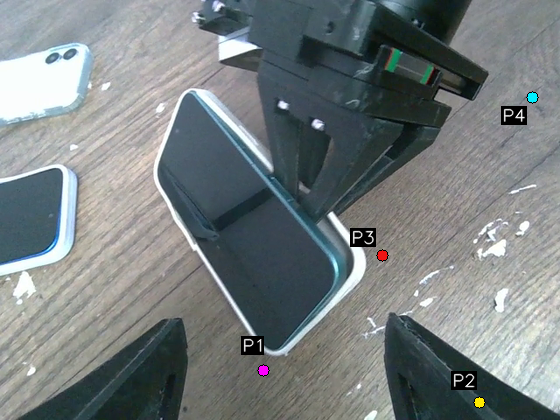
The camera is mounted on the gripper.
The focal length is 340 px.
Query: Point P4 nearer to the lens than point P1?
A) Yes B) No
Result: B
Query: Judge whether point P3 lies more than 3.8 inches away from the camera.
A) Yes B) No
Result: A
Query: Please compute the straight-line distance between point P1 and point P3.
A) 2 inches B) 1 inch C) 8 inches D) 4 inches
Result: D
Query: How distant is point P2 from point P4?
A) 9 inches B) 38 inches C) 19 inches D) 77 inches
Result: A
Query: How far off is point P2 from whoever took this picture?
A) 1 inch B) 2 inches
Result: B
